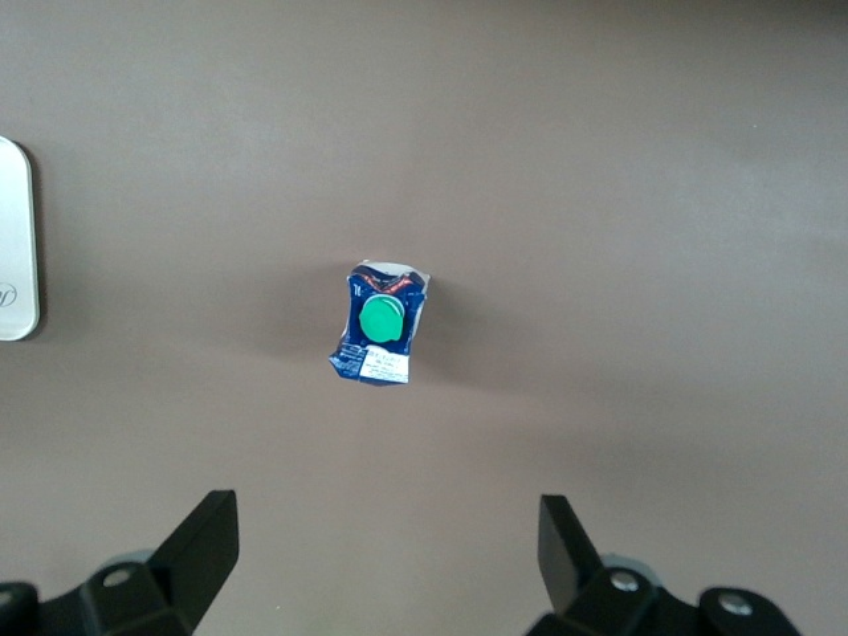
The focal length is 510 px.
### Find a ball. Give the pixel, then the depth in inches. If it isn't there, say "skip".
skip

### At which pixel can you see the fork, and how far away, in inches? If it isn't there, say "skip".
skip

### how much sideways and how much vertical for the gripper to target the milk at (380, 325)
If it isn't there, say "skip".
0.8 inches to the left; 1.3 inches up

